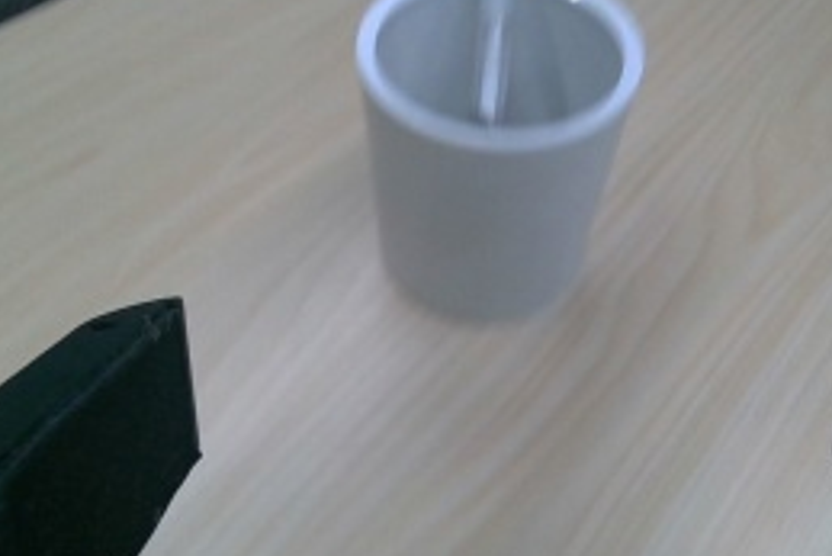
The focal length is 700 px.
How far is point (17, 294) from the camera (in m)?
0.273
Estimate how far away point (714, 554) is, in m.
0.222
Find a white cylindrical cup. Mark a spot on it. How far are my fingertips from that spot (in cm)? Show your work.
Where the fingertips would meet: pixel (512, 339), depth ≈ 11.4 cm
White cylindrical cup: pixel (489, 191), depth ≈ 20.4 cm
Forward = object depth − fingertip depth = 20.4 − 11.4 = 9.0 cm
Right of the fingertips ≈ 0.1 cm
Down from the fingertips ≈ -3.7 cm
Distance = √(forward² + right² + down²) = √(9.0² + 0.1² + (-3.7)²) = 9.7 cm
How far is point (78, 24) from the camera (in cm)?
36.7
